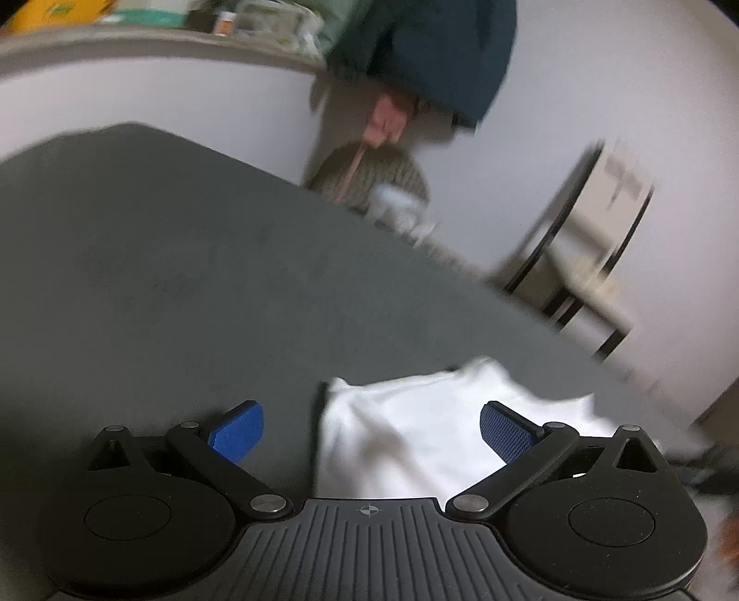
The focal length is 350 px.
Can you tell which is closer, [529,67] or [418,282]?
[418,282]

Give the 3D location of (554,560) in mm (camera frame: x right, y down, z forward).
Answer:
(31, 40, 42)

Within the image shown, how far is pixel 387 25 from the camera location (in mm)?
719

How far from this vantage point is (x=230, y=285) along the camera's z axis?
0.22 m

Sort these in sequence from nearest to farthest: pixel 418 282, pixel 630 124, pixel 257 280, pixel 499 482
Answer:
pixel 499 482, pixel 257 280, pixel 418 282, pixel 630 124

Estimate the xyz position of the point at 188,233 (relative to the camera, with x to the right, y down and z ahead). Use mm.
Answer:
(-141, -70, 237)

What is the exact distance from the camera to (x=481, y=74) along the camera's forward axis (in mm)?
838

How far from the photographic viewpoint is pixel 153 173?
27.7 centimetres

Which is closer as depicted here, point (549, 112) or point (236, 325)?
point (236, 325)

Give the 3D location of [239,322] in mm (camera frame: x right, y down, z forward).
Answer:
(-79, 0, 200)

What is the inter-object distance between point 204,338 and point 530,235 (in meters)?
1.55

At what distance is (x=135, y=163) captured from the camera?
0.28m

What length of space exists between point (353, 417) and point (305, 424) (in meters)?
0.03

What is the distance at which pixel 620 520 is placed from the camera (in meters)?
0.05

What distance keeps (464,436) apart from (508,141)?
4.671ft

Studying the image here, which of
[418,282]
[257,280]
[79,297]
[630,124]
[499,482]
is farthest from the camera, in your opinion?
[630,124]

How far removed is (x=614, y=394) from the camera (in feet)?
1.10

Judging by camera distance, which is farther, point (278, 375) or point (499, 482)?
point (278, 375)

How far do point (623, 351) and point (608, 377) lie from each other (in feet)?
5.50

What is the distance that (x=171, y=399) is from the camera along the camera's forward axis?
0.480 ft

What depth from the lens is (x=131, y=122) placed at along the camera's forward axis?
13.90 inches

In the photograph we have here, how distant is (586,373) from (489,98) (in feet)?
3.36

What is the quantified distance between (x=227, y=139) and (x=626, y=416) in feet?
3.07
